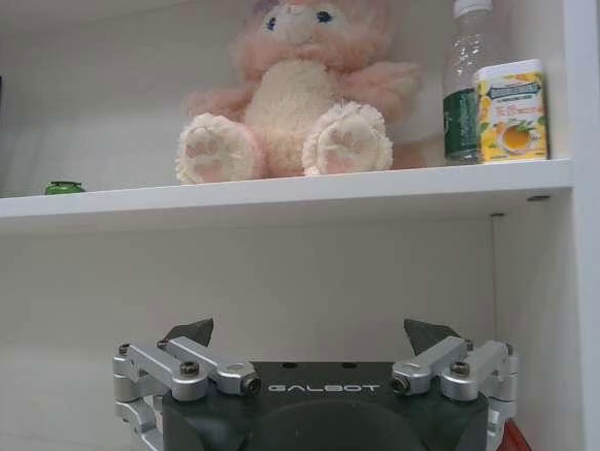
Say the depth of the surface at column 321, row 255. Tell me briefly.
The surface at column 321, row 255 sits about 535 mm away.
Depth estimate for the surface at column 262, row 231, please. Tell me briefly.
The depth is 556 mm.
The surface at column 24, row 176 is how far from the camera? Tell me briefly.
Looks like 665 mm.
